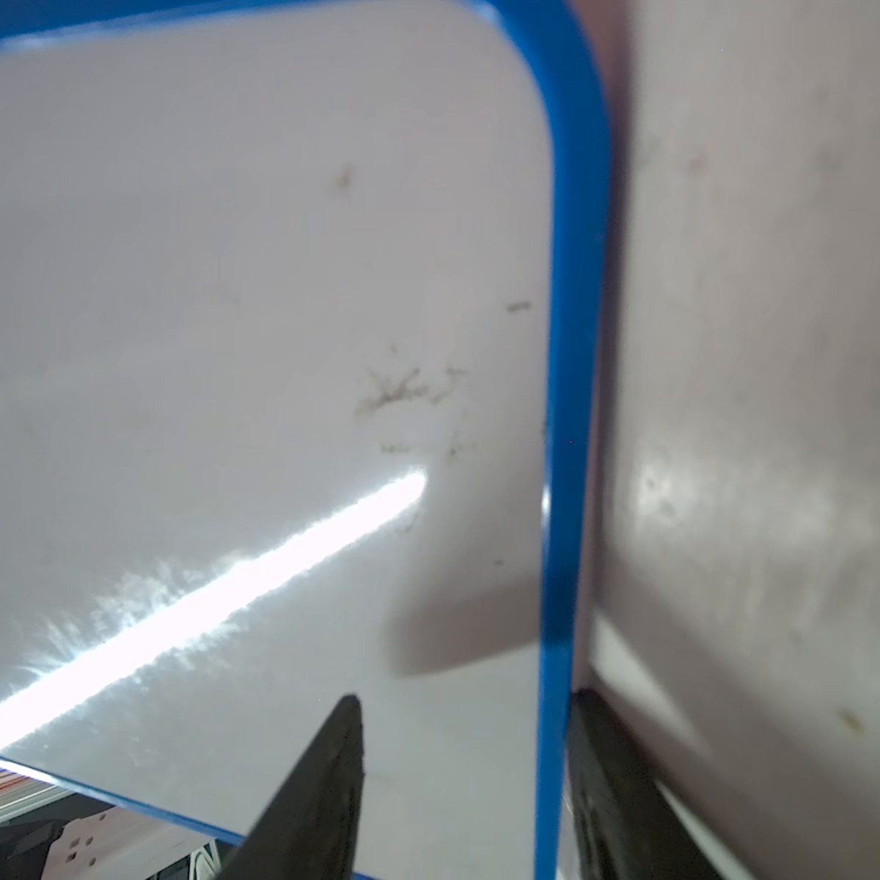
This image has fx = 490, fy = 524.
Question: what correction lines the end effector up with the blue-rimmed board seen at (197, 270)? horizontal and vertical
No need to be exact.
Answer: 42 mm left, 76 mm up

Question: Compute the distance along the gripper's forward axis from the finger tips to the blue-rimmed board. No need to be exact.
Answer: about 14 mm

